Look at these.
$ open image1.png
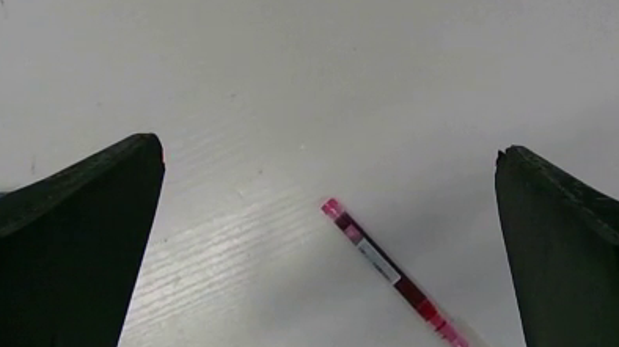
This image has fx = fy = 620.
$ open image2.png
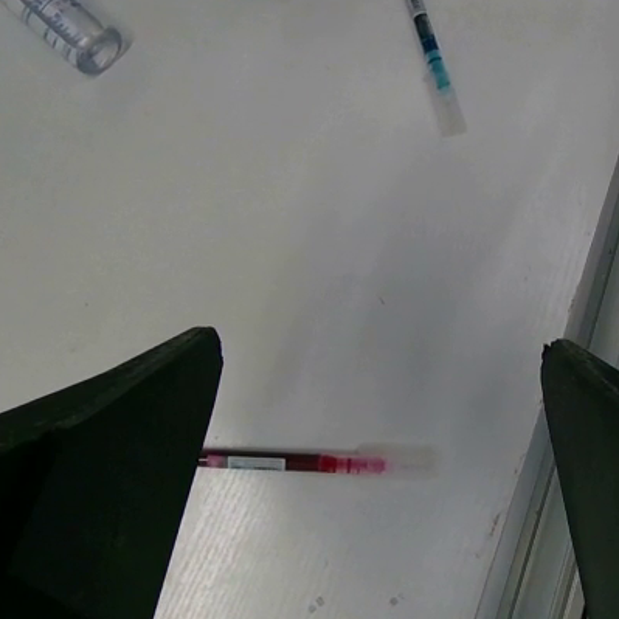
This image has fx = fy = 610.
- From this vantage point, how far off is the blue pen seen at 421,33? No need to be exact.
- ~0.39 meters
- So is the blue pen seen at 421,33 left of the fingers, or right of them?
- right
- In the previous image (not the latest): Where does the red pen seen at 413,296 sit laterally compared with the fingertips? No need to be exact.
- right by 0.04 meters
